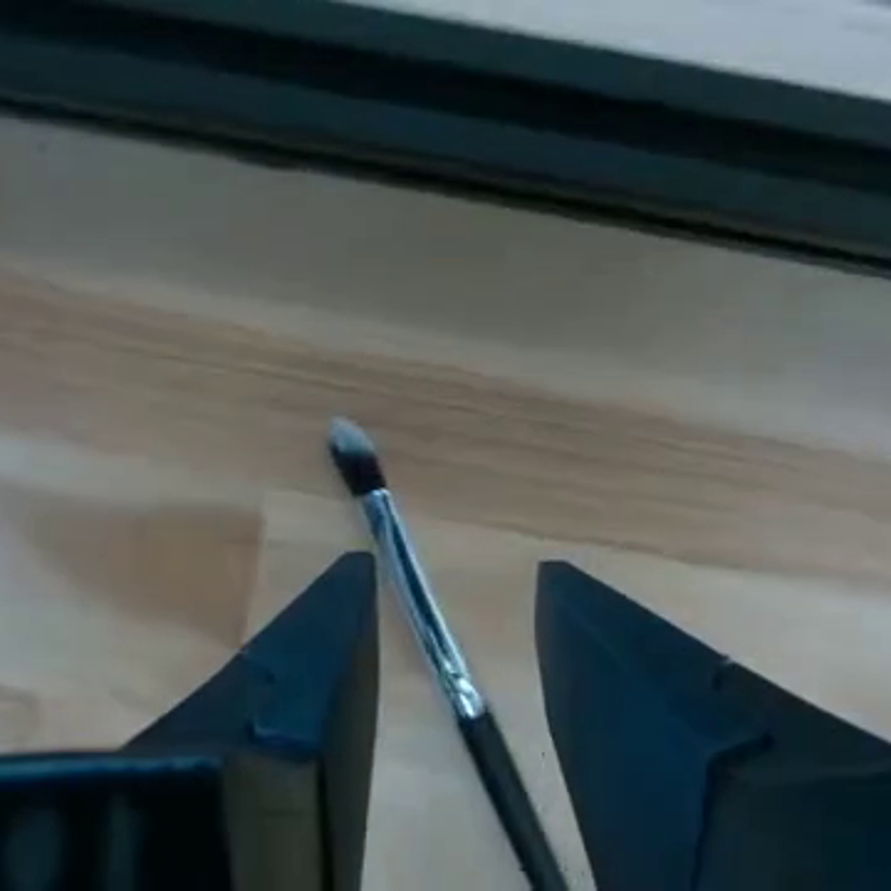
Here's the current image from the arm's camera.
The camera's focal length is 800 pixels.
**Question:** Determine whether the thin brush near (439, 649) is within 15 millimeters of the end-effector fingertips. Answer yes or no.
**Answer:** no

